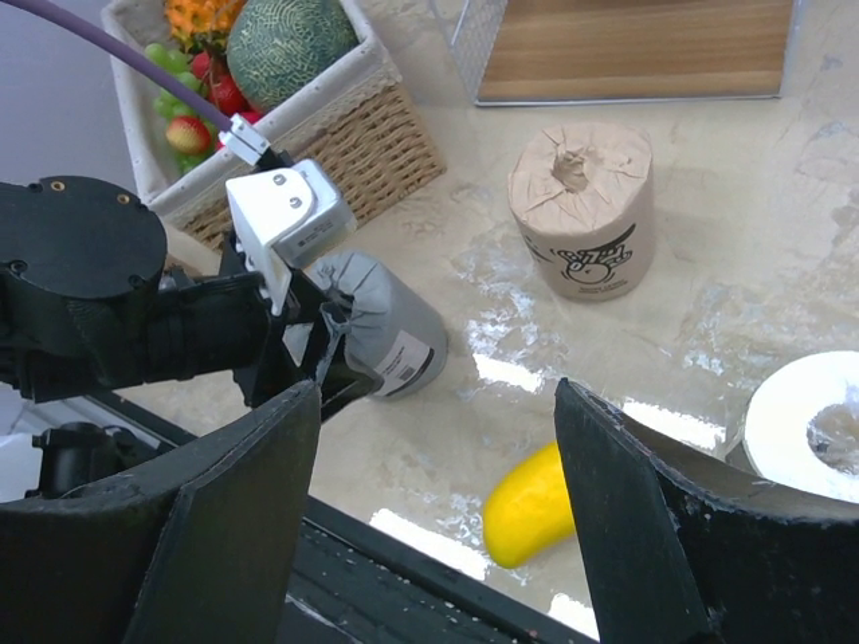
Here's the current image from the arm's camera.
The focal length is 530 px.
Would the grey paper towel roll at (397, 336) have to shift right in the image to move horizontally toward the yellow mango? yes
After a horizontal flip of the picture, would the yellow mango sit further to the left or right than the grey paper towel roll at (397, 336)? left
